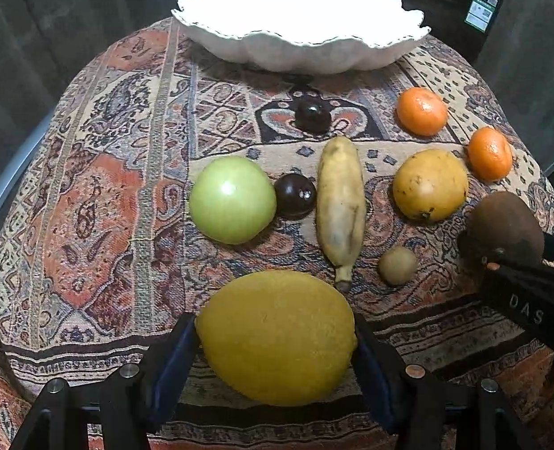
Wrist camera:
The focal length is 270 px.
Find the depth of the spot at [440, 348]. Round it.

13 centimeters

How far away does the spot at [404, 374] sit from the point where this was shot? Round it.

7 centimeters

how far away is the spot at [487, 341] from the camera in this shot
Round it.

13 centimeters

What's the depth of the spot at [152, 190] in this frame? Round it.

18 centimeters

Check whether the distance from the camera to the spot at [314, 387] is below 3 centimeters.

no

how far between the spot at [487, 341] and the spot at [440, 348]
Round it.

4 centimeters

